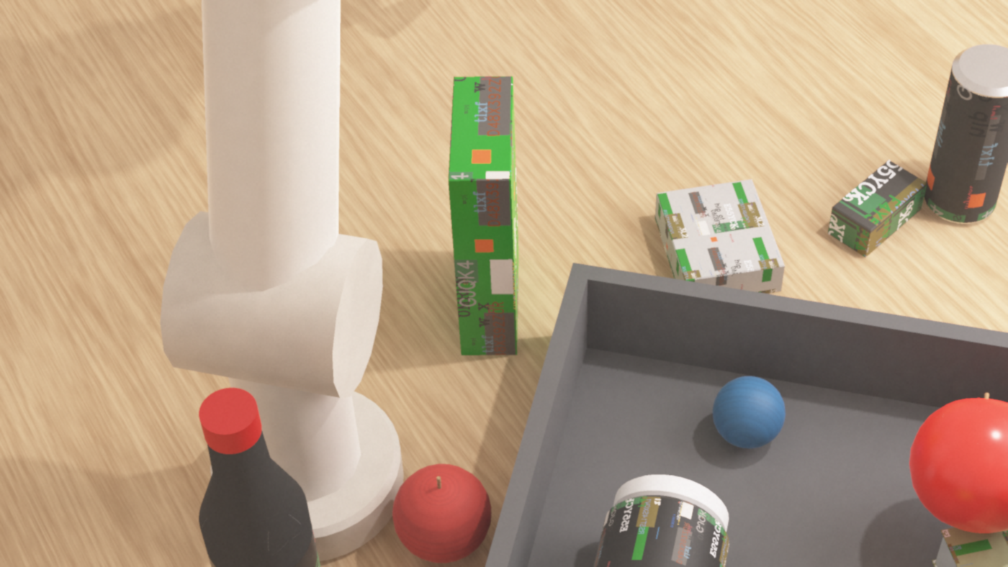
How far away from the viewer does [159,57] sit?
1.409m

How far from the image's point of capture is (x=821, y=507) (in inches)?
43.31

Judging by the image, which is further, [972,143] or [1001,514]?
[972,143]

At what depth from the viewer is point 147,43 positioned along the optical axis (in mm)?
1421

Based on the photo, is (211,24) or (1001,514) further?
(1001,514)

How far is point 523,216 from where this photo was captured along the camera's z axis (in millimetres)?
1280

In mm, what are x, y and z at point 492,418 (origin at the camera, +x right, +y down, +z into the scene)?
(-8, 91, 1158)

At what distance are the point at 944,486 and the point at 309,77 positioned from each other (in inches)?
17.24

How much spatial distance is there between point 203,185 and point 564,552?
1.404 ft

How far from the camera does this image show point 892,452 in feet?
3.696

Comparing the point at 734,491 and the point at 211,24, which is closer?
the point at 211,24

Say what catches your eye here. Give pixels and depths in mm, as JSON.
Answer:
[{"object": "box", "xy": [484, 214], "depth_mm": 1085}, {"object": "ball", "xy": [749, 412], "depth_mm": 1099}]

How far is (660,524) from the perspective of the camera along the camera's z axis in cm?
100.5

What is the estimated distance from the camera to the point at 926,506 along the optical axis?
3.379ft

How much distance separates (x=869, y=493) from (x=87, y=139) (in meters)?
0.660

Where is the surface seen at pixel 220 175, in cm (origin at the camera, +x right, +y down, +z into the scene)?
(-15.2, -5.8, 91.9)

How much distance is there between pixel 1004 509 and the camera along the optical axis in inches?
39.28

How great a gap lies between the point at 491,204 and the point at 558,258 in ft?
0.596
